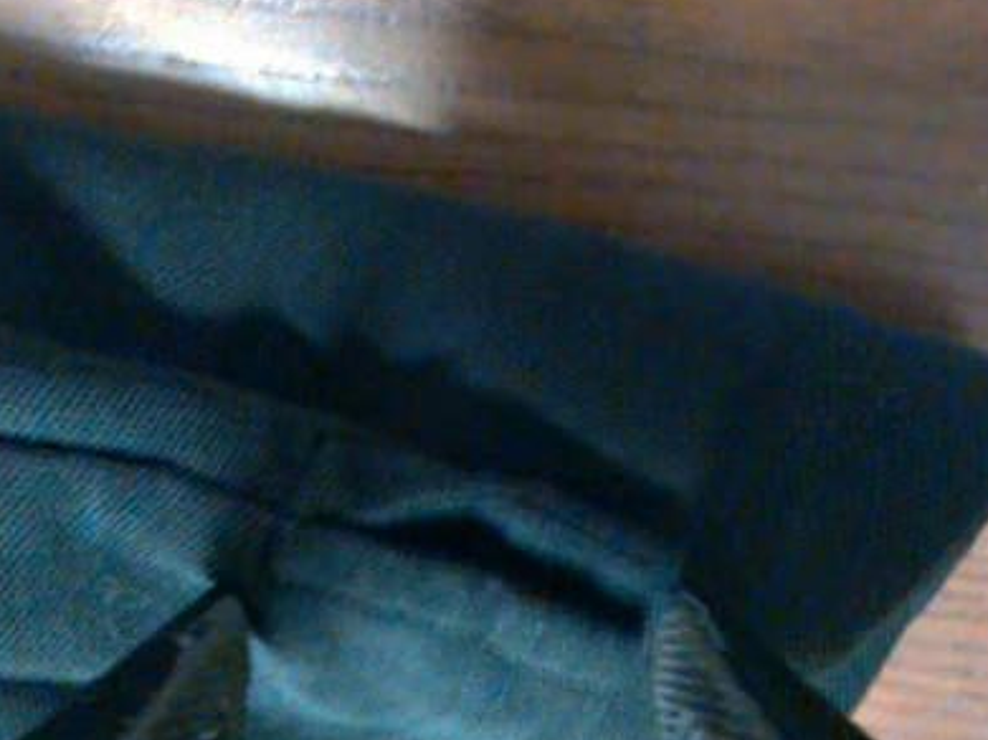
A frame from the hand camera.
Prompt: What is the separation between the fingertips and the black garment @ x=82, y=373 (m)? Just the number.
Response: 0.052

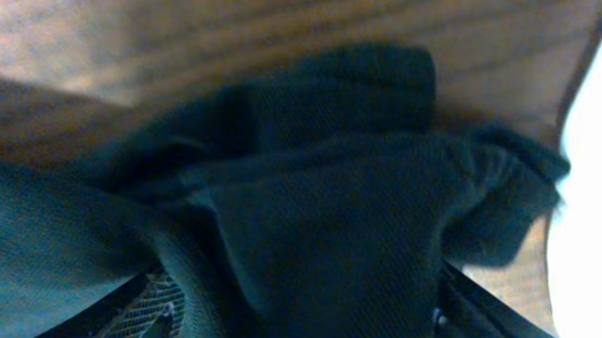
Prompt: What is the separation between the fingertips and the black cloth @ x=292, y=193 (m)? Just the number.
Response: 0.033

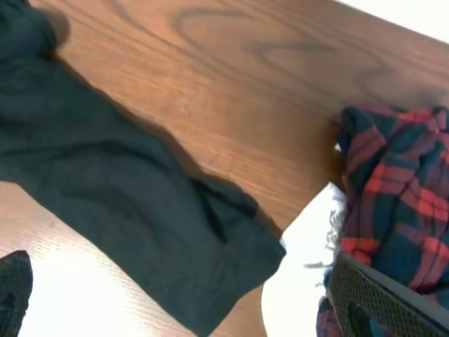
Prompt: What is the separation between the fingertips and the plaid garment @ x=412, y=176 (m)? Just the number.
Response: 0.312

